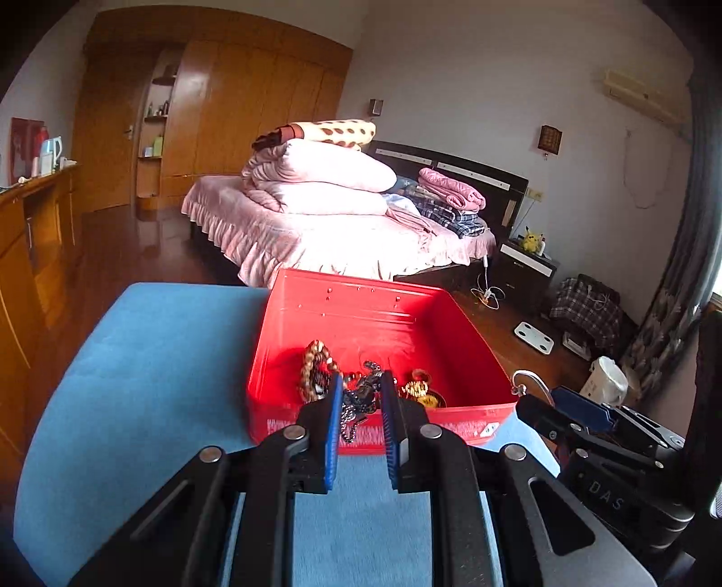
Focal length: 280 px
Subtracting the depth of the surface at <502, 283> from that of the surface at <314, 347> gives -172 cm.
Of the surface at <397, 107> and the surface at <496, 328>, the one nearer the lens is the surface at <496, 328>.
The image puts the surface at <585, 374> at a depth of 137 cm.
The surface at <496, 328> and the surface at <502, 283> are 55 cm apart.
